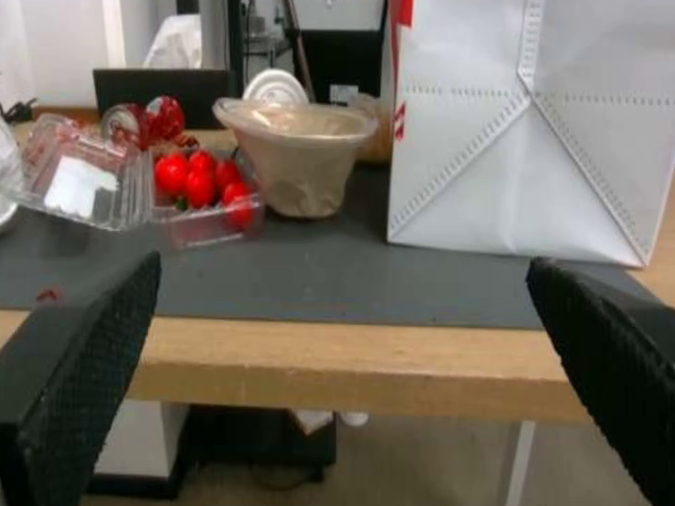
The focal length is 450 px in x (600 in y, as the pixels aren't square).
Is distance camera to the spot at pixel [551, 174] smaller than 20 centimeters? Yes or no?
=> No.
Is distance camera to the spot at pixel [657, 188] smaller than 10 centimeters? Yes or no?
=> No.
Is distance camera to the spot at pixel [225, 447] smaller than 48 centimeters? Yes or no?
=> No.
